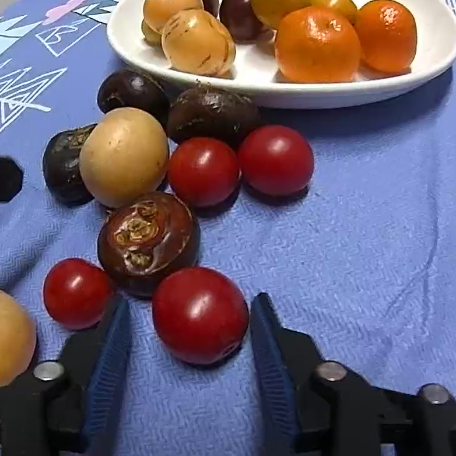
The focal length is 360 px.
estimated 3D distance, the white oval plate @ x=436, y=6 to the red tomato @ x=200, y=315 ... 11 in
